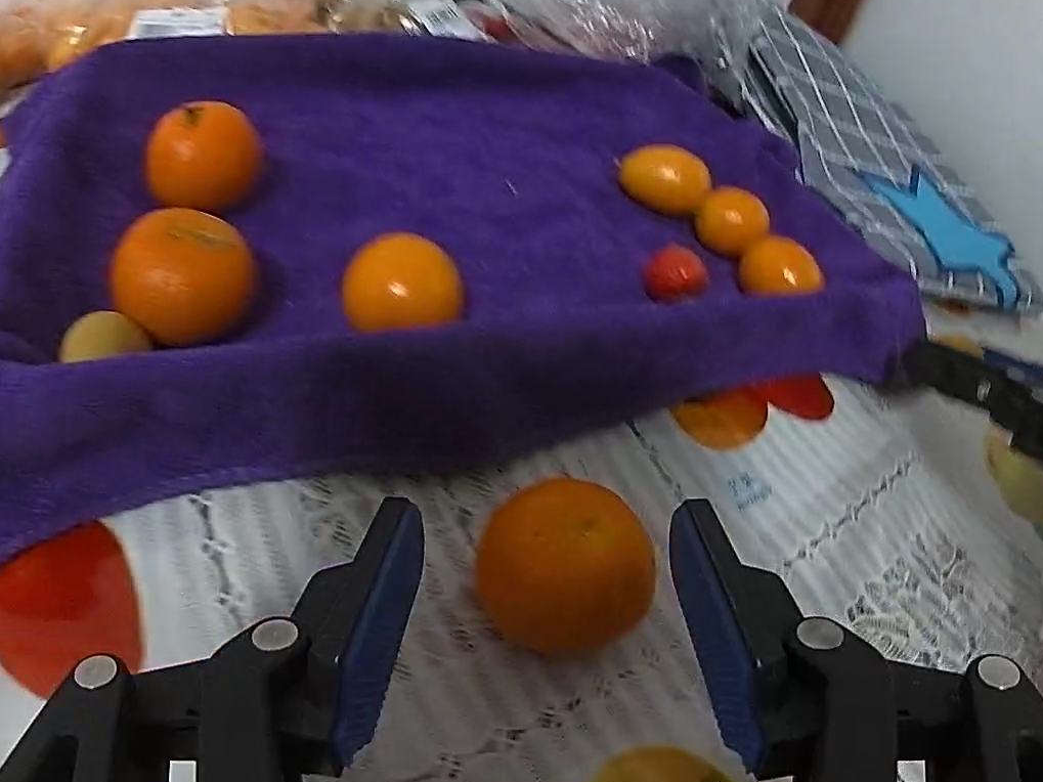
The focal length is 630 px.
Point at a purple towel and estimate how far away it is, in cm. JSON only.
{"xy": [373, 400], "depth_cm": 13.6}
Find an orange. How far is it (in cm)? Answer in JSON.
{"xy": [564, 563], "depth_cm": 11.7}
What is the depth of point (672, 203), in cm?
27.3
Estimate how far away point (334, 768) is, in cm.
6.1
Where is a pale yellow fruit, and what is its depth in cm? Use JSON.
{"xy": [103, 338], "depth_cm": 12.4}
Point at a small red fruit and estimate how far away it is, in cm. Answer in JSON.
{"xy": [675, 272], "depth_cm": 22.2}
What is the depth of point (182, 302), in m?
0.139
